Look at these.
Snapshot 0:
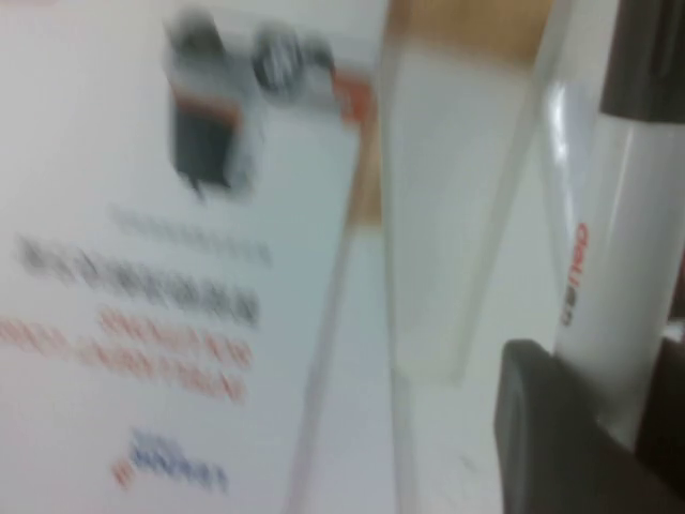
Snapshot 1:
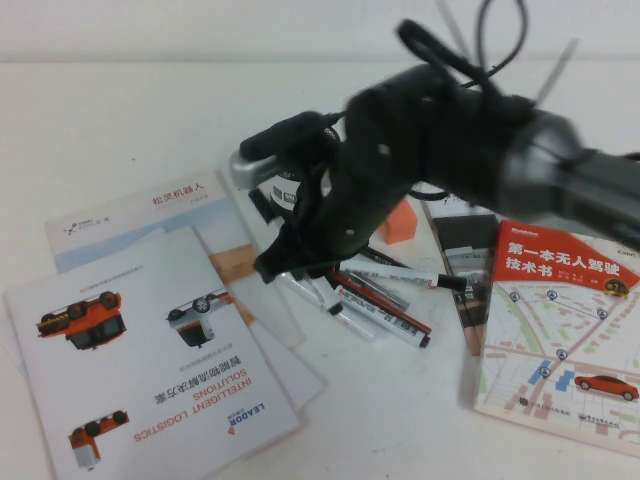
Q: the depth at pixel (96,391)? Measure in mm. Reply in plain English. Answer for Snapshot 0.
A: The camera is separated from pixel (96,391) by 246 mm.
